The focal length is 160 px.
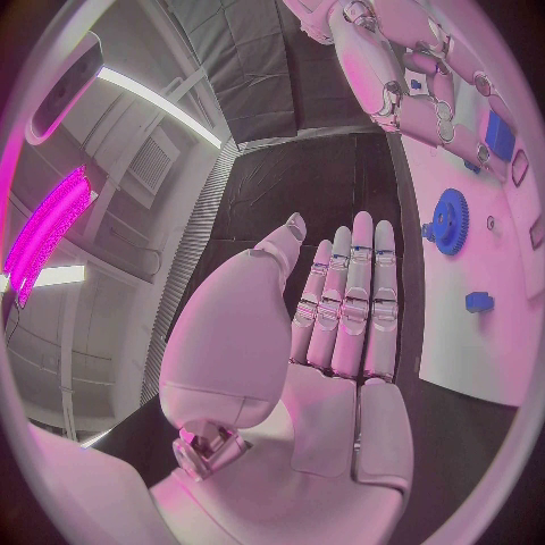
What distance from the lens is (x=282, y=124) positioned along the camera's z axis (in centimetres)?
100.8

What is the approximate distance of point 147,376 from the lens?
1.049m

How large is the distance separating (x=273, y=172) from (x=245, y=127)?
0.486 metres

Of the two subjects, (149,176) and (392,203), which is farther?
(149,176)

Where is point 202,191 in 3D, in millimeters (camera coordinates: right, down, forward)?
(-758, -690, 1423)

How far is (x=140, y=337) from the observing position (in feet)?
3.894

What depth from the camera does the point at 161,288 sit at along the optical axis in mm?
1244

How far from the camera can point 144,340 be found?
3.807ft

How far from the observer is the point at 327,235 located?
74.9cm

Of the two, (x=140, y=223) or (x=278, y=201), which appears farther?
(x=140, y=223)

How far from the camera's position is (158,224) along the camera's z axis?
57.02 inches

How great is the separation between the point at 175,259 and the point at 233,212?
0.720 metres

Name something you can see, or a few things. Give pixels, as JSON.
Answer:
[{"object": "gear", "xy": [451, 219]}]

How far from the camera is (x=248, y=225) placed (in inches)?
39.02

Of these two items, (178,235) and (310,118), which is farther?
(178,235)

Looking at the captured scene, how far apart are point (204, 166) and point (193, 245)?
3.027 feet

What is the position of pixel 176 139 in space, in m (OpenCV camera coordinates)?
(-1.266, -1.385, 1.461)

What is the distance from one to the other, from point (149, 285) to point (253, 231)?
1.312m
